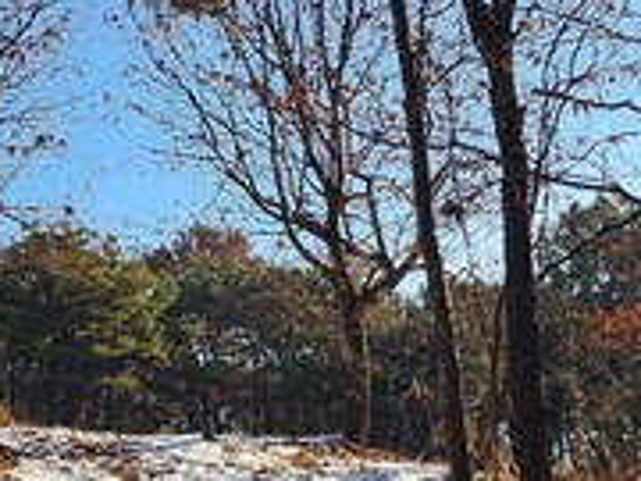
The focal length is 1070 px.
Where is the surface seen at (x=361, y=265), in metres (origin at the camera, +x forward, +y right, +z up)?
(16.75, 0.60, -0.41)

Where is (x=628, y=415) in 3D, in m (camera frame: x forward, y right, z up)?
(29.16, 8.16, -4.72)

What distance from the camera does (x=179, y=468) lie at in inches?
399

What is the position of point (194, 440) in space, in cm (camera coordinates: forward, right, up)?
(1204, -146, -229)

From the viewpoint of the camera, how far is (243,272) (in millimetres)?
36344

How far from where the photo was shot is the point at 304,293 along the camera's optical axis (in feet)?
86.5

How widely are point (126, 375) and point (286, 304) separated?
6.75 m

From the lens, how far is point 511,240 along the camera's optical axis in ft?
31.5

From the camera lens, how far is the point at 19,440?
10.1 m

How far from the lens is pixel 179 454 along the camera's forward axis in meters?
10.9

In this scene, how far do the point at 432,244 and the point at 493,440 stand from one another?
4.88m

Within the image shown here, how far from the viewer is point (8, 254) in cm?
1348

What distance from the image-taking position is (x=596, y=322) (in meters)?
14.3

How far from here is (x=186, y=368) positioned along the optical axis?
3584cm
